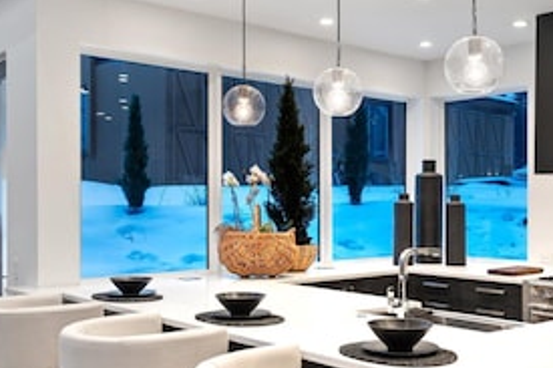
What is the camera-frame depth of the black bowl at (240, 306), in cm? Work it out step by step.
Edge pixels: (215, 296), (264, 296)
Real size across the line of sight ≈ 19.4 cm
Size in pixels = 264 - 215 = 49 px
Focal length ≈ 730 px
Depth = focal length * real size / size in pixels = 730 * 19.4 / 49 = 289.0 cm
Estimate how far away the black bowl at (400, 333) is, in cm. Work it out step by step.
Edge pixels: (367, 323), (432, 325)
Real size across the line of sight ≈ 19.4 cm
Size in pixels = sqrt((432 - 367)^2 + (325 - 323)^2) = 65 px
Depth = focal length * real size / size in pixels = 730 * 19.4 / 65 = 217.9 cm
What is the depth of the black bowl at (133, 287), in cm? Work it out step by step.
Edge pixels: (110, 280), (152, 278)
Real size across the line of sight ≈ 20.2 cm
Size in pixels = sqrt((152 - 110)^2 + (280 - 278)^2) = 42 px
Depth = focal length * real size / size in pixels = 730 * 20.2 / 42 = 351.1 cm
